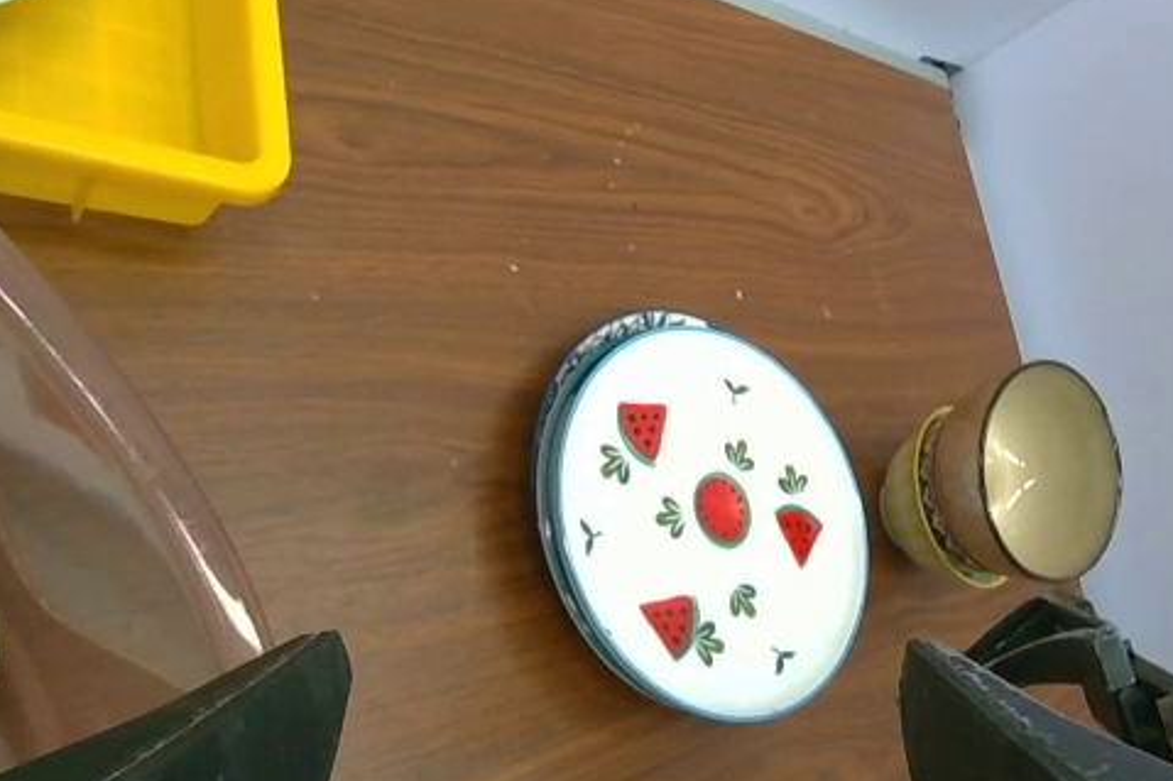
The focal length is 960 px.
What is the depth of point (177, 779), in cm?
9.6
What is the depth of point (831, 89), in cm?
73.5
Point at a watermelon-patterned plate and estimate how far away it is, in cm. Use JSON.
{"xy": [696, 485], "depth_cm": 49.6}
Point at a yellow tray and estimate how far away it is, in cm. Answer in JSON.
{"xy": [121, 89], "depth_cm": 38.2}
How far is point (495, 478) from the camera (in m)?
0.457
